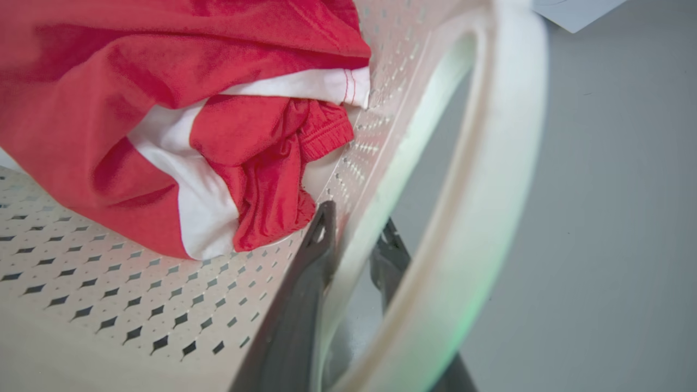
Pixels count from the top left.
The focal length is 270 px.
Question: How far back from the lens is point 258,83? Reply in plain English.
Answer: The camera sees point 258,83 at a depth of 16.6 centimeters.

